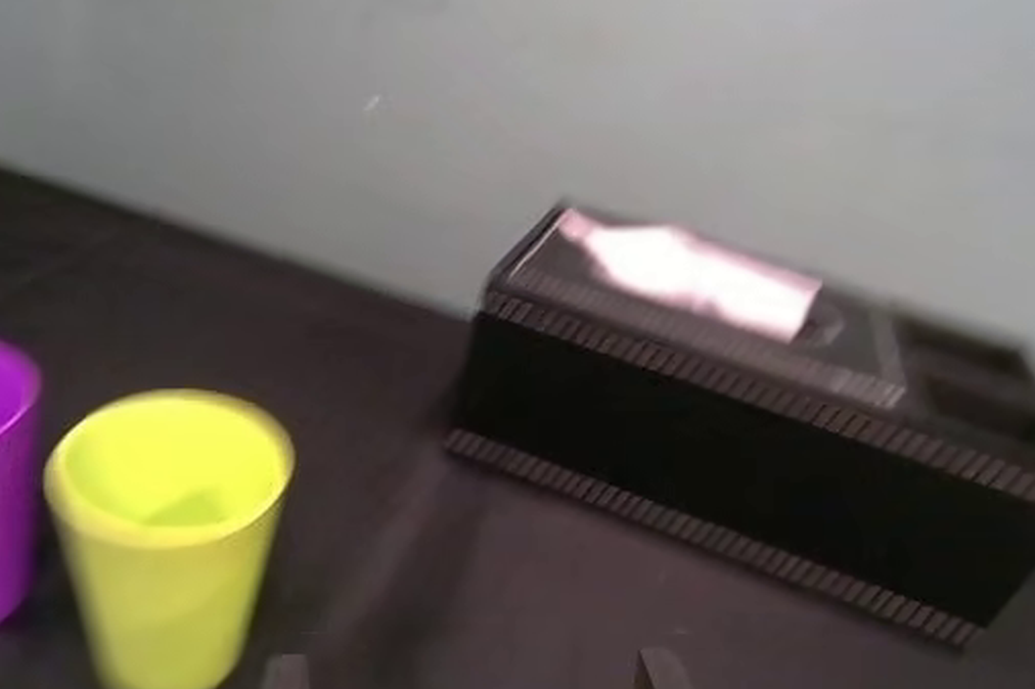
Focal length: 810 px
* **required jaw opening for the yellow-green cup:** 60 mm
* **length of the yellow-green cup:** 100 mm
